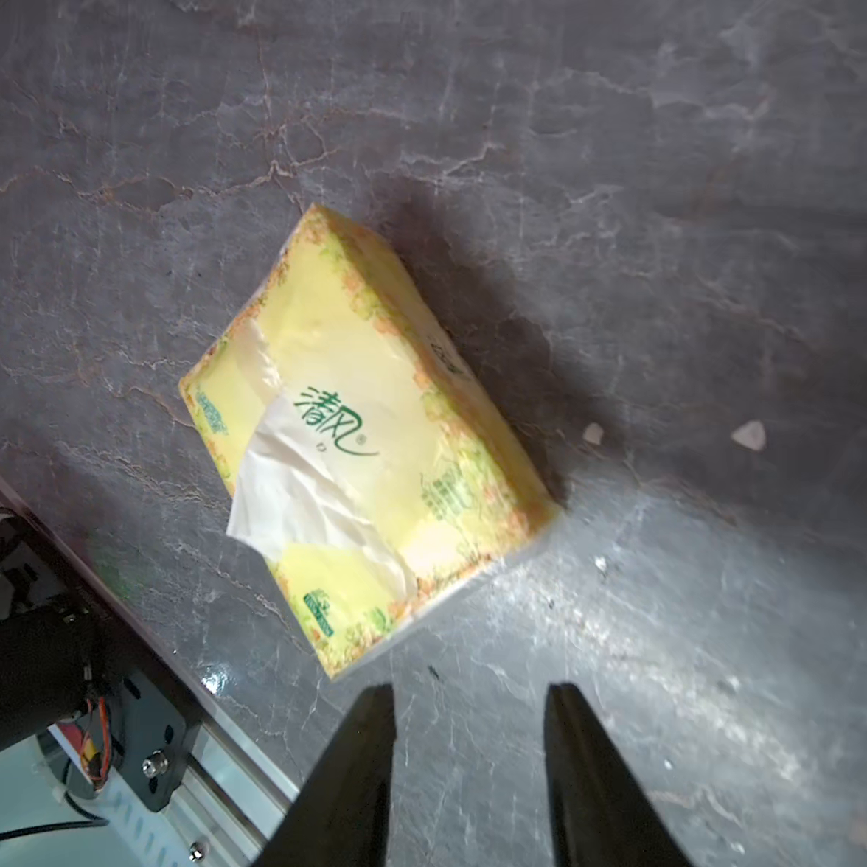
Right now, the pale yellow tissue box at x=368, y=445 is 0.077 meters from the gripper tips.
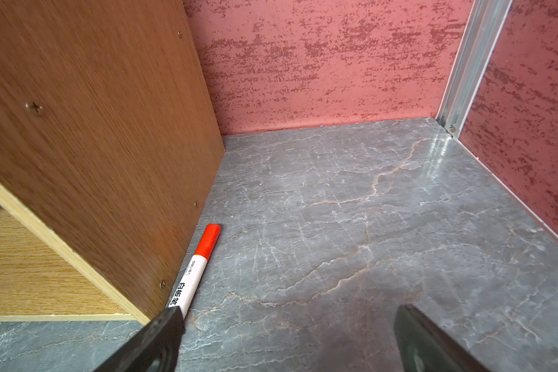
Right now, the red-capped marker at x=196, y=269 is 0.147 meters from the gripper tips.
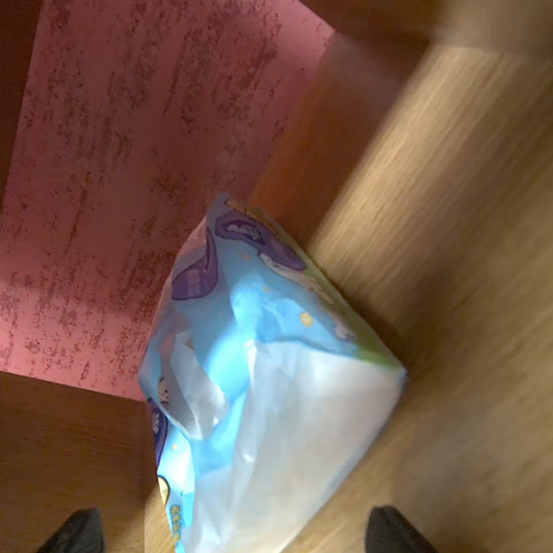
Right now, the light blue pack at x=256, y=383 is 0.036 meters from the gripper tips.
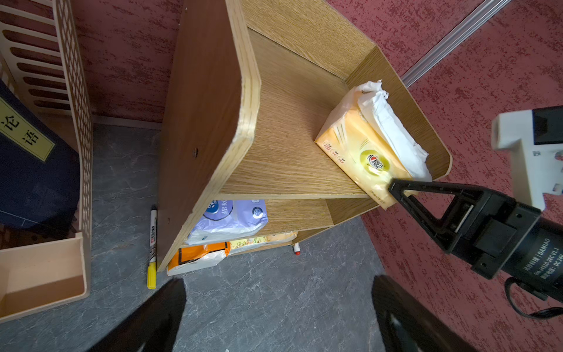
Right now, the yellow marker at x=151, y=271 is 0.358 meters from the gripper tips.
